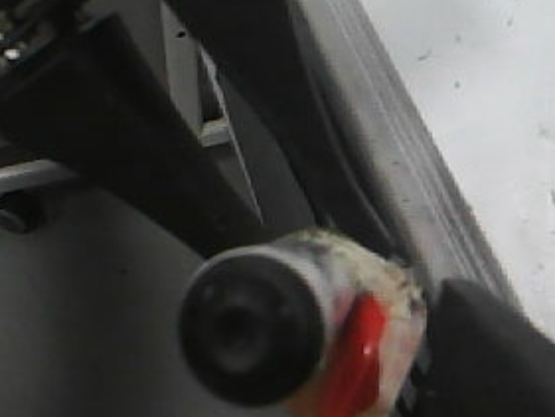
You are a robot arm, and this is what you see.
**In three-dimensional space, how far apart are the surface at x=500, y=91 and the surface at x=259, y=76?**
I get 11.4 cm.

**In three-dimensional space, how far apart are the surface at x=42, y=28 and the surface at x=297, y=333?**
I get 8.5 cm.

**In three-dimensional space, how far apart are the surface at x=419, y=170 and the surface at x=506, y=155?**
I get 2.6 cm.

**Tell me the distance from the camera to the surface at x=259, y=76.**
About 17.4 cm.

**Looking from the camera, how much further away is the surface at x=506, y=155 than the surface at x=506, y=410?**
Roughly 16.7 cm.

**Camera distance of the surface at x=297, y=333?**
Estimated at 10.8 cm.

**What's the distance to the surface at x=419, y=170 from the camera position?**
Roughly 27.8 cm from the viewpoint.

**Can you tell me whether the surface at x=42, y=28 or the surface at x=500, y=91 is closer to the camera?**
Closer: the surface at x=42, y=28

